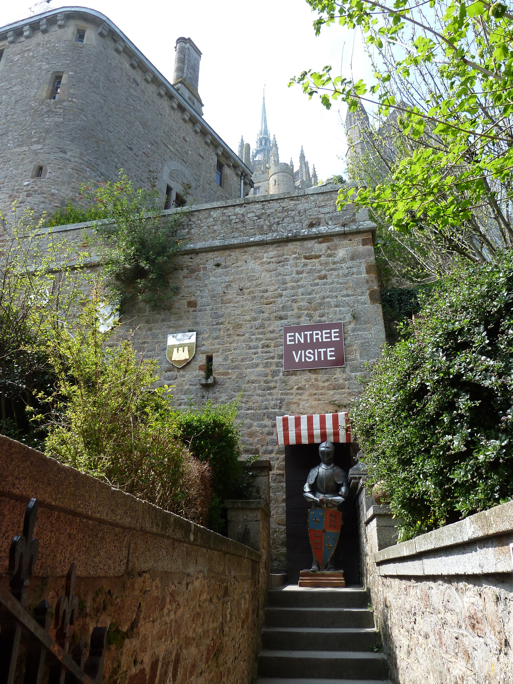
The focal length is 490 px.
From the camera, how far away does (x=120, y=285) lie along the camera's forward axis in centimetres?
947

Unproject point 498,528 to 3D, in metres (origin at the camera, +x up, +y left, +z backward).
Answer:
(-0.66, -0.85, -1.73)

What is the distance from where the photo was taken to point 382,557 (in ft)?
13.6

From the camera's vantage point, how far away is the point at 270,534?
23.2 feet

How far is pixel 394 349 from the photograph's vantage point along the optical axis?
4.62 metres

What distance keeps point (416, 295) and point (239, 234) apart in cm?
375

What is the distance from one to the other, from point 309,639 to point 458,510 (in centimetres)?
272

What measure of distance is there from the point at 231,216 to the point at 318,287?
230 cm

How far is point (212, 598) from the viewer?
3.07 metres

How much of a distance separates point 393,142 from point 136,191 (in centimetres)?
515

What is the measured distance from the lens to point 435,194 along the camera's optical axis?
498cm

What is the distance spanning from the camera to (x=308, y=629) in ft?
16.3

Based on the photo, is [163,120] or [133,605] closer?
[133,605]

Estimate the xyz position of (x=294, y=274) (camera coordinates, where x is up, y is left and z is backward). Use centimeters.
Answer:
(120, -68, -880)

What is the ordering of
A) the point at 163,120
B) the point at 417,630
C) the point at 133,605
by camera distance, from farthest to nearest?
the point at 163,120 > the point at 417,630 > the point at 133,605

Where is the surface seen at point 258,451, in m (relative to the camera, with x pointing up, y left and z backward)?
(-1.74, -0.03, -7.82)

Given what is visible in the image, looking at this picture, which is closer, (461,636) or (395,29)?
(461,636)

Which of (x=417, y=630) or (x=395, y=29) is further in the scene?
(x=395, y=29)

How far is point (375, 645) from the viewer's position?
465 centimetres

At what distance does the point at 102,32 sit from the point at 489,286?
48.8 feet

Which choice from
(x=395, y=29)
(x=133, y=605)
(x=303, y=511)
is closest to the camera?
(x=133, y=605)

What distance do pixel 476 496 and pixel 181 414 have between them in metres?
4.05

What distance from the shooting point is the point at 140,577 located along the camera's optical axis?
195cm
